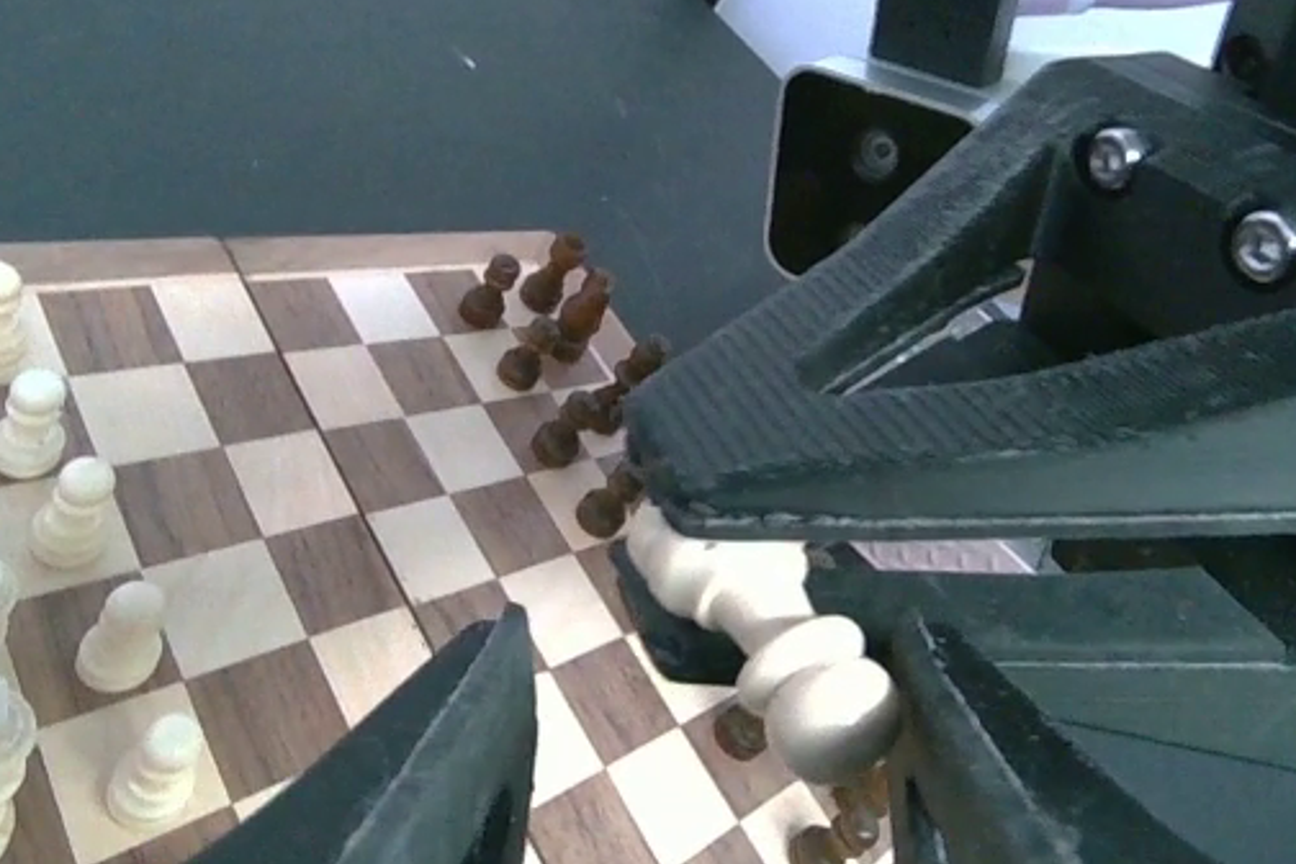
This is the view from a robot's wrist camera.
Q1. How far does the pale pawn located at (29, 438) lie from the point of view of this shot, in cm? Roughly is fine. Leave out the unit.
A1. 24

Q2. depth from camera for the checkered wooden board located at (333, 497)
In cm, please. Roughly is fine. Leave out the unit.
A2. 28

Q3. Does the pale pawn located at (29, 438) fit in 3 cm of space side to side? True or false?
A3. True.

